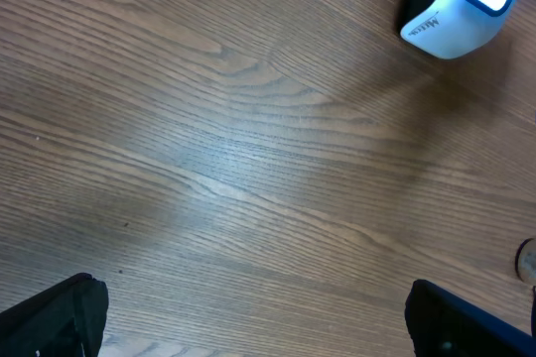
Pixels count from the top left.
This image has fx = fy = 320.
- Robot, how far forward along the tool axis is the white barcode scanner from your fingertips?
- 11.8 inches
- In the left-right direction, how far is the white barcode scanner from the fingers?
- 8.0 inches to the right
